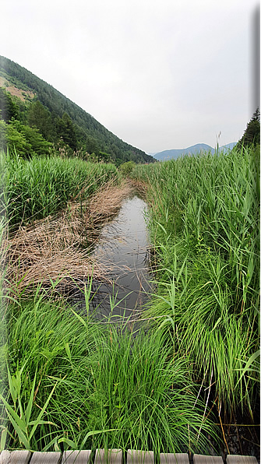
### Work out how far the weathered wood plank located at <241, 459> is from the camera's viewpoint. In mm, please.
~1197 millimetres

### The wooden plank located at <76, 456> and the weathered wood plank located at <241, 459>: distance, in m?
~0.724 metres

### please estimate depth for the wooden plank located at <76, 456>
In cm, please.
~120.6 centimetres

